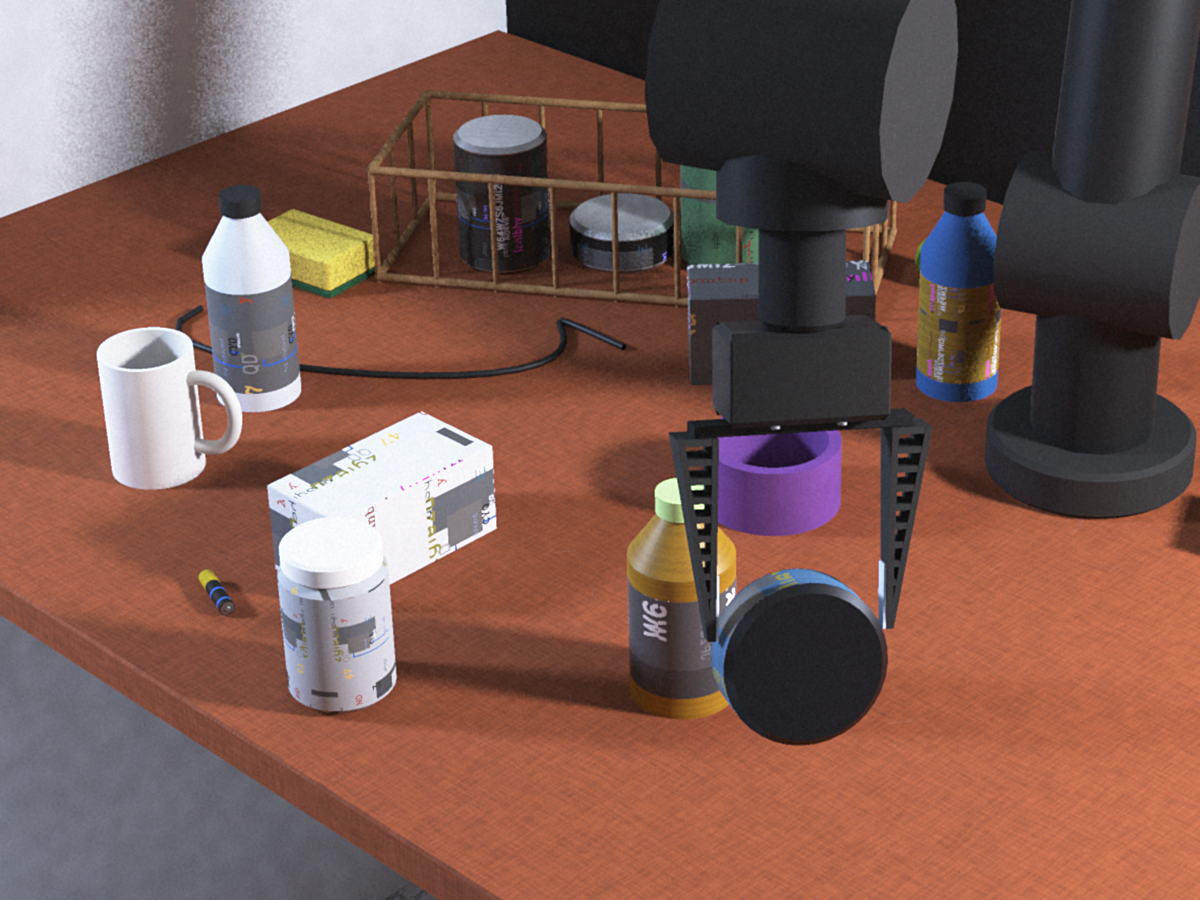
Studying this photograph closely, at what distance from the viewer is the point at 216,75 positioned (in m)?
2.41

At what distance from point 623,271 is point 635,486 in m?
0.33

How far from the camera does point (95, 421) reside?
1.98 m

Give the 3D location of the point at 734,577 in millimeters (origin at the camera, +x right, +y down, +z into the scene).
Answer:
(80, 76, 1617)

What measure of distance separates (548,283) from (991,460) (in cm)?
44.9

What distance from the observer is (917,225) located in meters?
2.24

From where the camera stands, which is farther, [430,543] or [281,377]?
[281,377]

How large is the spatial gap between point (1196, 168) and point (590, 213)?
0.48m

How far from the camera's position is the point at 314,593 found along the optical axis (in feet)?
5.28

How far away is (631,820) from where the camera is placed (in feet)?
5.11

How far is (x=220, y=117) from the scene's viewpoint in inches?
95.76

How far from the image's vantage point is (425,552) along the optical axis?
1793 millimetres

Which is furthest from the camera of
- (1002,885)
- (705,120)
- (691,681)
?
(691,681)

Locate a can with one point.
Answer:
(634, 233)

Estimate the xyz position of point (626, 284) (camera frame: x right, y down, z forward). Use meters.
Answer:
(0.021, -0.131, 2.155)

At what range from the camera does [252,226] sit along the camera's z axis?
1935 millimetres

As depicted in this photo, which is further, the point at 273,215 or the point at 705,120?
the point at 273,215

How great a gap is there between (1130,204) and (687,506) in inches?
21.47
